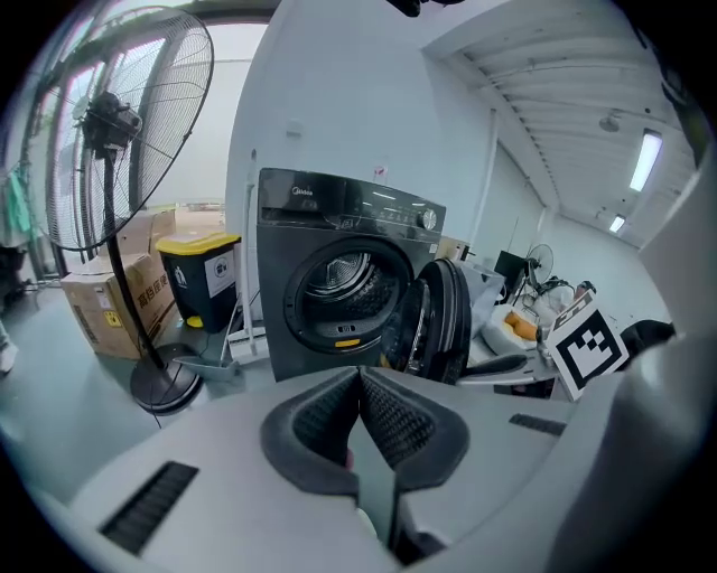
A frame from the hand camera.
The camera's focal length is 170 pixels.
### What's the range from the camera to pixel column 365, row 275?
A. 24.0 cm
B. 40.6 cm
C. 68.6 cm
C

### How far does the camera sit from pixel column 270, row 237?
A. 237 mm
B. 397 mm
B

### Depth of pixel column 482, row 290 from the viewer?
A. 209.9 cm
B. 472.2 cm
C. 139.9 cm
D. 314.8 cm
C

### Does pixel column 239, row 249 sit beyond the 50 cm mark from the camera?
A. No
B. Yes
B

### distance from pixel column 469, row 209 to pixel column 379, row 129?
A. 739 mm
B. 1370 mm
B

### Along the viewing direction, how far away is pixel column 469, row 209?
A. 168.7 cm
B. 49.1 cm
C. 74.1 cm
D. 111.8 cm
A

